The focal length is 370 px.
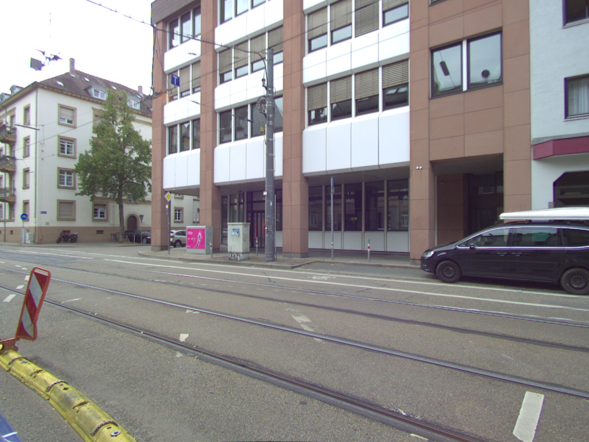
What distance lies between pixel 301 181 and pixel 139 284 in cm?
918

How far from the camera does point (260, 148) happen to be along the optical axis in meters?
18.5

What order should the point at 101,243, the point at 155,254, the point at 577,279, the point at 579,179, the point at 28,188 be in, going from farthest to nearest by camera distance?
the point at 101,243 → the point at 28,188 → the point at 155,254 → the point at 579,179 → the point at 577,279

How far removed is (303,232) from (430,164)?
613cm

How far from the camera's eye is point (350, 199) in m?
20.8

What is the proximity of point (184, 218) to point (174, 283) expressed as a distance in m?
41.5

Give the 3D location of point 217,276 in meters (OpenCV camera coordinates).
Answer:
(-2.43, 1.69, 11.39)

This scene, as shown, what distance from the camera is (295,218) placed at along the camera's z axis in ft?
55.7

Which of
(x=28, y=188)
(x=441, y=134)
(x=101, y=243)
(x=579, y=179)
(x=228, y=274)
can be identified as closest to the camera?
(x=228, y=274)

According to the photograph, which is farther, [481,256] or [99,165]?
[99,165]

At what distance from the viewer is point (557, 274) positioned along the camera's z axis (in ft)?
30.7

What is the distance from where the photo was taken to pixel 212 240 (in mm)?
20054

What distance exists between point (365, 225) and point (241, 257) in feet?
22.7

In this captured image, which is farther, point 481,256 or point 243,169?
point 243,169

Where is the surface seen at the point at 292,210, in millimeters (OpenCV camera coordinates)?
(-117, -458, 17106)

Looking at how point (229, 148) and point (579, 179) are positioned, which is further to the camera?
point (229, 148)

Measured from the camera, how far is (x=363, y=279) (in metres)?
11.7

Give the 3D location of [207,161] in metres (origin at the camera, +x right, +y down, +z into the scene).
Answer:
(-4.91, -3.25, 20.48)

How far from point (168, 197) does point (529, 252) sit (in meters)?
16.8

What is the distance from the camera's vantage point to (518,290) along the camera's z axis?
9719mm

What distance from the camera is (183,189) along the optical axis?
2203 centimetres

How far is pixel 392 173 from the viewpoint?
645 inches

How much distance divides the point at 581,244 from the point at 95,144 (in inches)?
1500
